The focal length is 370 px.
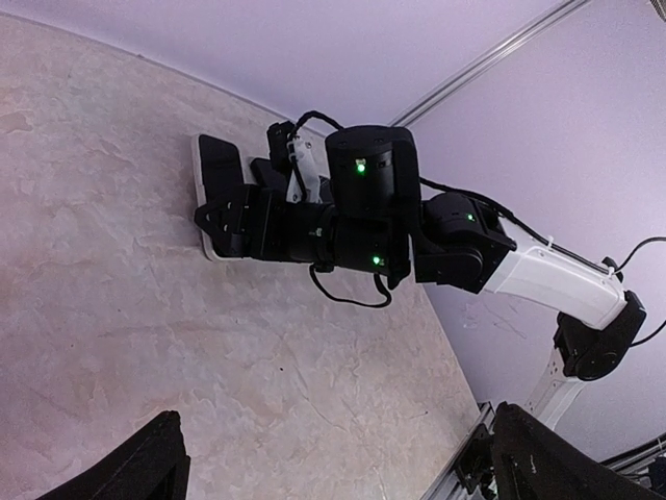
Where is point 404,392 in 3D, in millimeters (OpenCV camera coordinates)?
(107, 216, 528)

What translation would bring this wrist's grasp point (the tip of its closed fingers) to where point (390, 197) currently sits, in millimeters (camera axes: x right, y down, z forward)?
(42, -91, 183)

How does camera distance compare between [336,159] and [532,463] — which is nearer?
[532,463]

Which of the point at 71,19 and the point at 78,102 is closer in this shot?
the point at 78,102

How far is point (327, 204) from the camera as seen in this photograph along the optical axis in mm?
329

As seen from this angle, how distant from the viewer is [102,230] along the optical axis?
0.936ft

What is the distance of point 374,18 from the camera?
589 millimetres

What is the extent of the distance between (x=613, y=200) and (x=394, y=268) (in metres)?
0.668

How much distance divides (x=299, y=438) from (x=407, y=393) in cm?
24.6

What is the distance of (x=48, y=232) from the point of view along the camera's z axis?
0.239 metres

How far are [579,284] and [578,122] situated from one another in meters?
0.614

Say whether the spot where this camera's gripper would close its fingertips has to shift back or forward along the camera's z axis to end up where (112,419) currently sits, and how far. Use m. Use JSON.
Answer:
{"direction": "forward", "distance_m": 0.119}

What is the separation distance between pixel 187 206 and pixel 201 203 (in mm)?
25

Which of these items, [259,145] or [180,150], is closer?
[180,150]

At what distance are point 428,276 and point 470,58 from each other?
0.763 meters

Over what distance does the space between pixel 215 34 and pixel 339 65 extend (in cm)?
26.8

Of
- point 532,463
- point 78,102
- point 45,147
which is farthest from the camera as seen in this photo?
point 78,102

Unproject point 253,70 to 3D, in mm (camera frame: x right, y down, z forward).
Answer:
(-147, -326, 601)

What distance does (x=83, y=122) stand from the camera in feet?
1.037

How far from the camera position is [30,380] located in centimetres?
17.8

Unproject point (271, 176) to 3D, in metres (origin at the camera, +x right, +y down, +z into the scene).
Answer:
(-0.093, -0.109, 0.531)

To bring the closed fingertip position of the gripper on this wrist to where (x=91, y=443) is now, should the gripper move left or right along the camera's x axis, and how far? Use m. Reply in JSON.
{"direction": "left", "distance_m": 0.169}

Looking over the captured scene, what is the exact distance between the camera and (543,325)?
72.5 centimetres

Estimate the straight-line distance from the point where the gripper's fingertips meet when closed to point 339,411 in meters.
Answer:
0.337

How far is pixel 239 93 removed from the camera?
0.643 metres

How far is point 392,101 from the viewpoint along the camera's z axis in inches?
33.60

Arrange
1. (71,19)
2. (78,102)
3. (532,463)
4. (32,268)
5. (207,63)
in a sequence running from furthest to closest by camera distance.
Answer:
(207,63), (71,19), (78,102), (32,268), (532,463)
